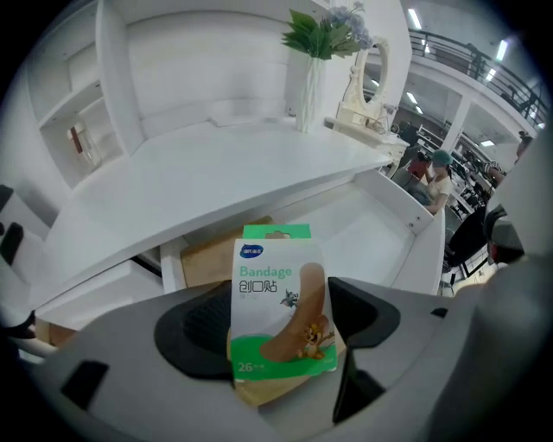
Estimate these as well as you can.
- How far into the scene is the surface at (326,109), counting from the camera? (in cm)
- Roughly 73.8 cm.
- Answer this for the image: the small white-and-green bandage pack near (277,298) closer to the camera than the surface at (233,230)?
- Yep.
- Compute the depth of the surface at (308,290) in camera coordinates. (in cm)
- Roughly 9.6 cm.
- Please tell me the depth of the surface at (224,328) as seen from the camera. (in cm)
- Roughly 7.6 cm.
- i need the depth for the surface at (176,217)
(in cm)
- Roughly 11.0 cm.
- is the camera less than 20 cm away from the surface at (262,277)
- Yep.
